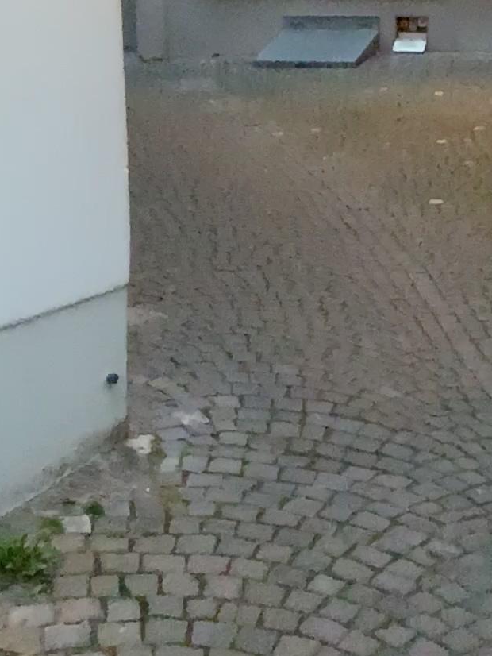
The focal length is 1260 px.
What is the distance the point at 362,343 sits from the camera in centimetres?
396

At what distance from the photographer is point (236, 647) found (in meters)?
2.33

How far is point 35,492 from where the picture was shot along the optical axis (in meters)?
2.87

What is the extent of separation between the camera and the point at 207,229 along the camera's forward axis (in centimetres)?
501

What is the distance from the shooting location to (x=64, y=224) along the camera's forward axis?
2880mm

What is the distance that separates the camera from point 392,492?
3.00 meters

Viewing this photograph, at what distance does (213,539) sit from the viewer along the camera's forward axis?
2.72 m

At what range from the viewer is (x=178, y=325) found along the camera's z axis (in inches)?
159
